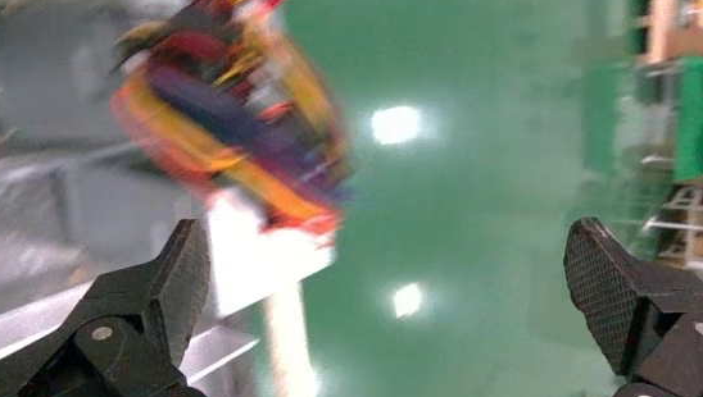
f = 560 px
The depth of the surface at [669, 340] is 0.094 m.
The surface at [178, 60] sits 0.230 m from the camera.
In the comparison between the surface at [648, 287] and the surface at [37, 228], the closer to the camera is the surface at [648, 287].
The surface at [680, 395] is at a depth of 0.082 m.
